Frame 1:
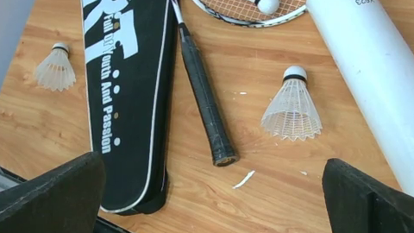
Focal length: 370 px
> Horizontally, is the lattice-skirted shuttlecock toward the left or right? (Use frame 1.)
right
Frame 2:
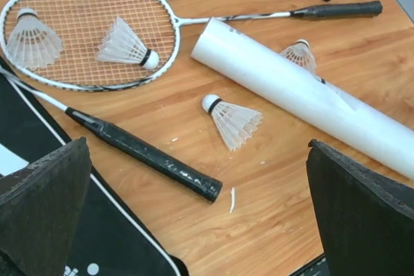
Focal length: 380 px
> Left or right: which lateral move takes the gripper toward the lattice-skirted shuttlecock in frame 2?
left
